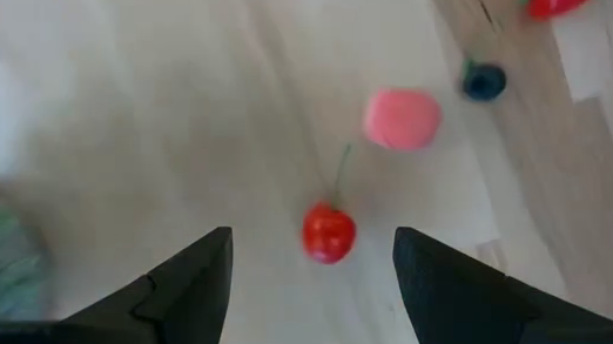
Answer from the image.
direct distance the stem at (341, 173)–point (42, 334):
5.7 inches
the dark blue berry at (483, 80) depth:
6.2 inches
which farther point (429, 291) vs point (591, 113):
Point (591, 113)
the stem at (341, 173) camera distance:
6.7 inches
farther from viewpoint point (38, 103) vs point (42, 334):
Point (38, 103)
